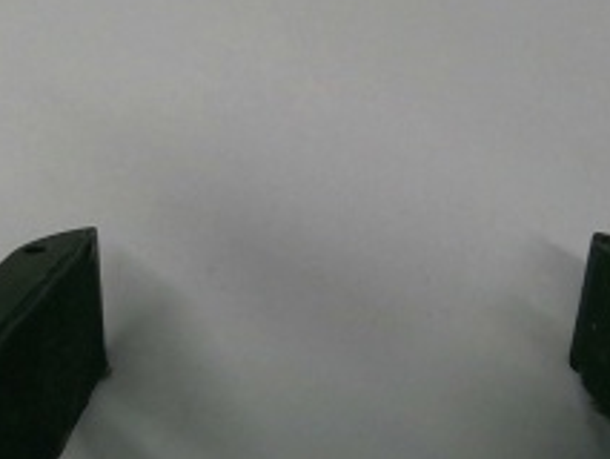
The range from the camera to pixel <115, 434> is 3.8 inches.
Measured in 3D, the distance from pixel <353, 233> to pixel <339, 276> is 0.4 inches.
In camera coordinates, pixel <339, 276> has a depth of 4.4 inches.
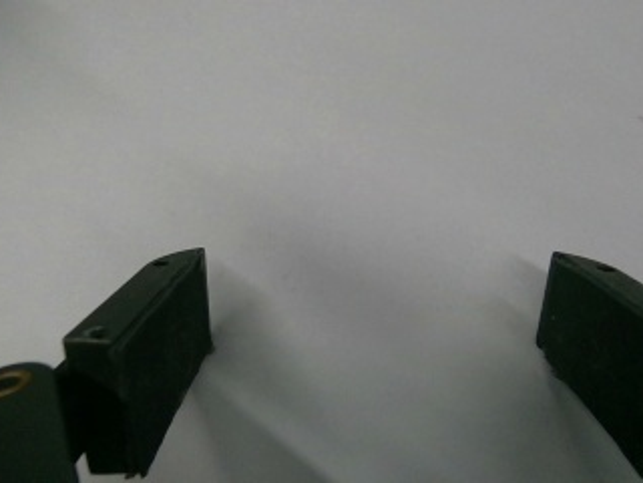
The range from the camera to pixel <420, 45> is 6.0 inches.
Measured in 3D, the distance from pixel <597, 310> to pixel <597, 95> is 4.0 inches.
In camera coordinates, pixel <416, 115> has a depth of 5.4 inches.
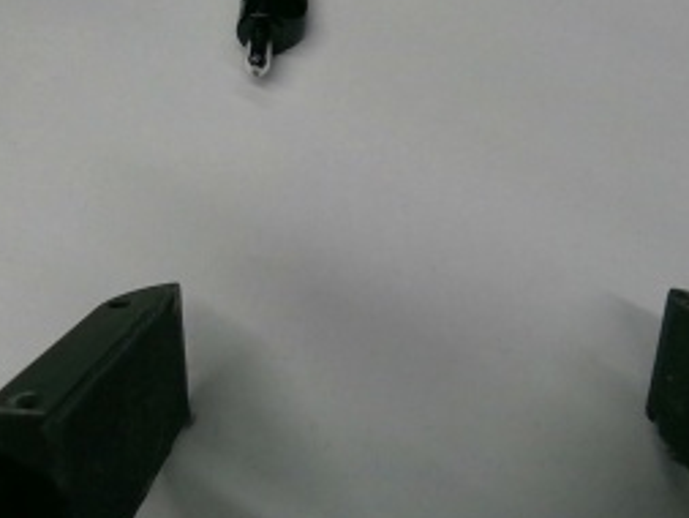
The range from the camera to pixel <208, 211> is 4.9 inches.
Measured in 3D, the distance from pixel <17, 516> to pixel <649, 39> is 6.4 inches.
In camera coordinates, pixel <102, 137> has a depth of 5.3 inches.
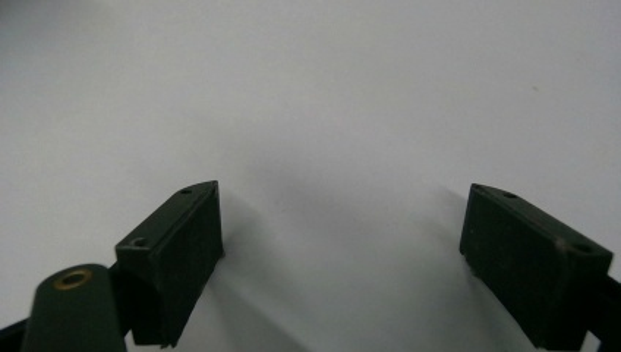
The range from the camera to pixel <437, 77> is 5.5 inches.
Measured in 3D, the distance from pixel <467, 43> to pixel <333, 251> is 4.8 inches.
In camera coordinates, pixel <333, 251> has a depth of 4.1 inches.
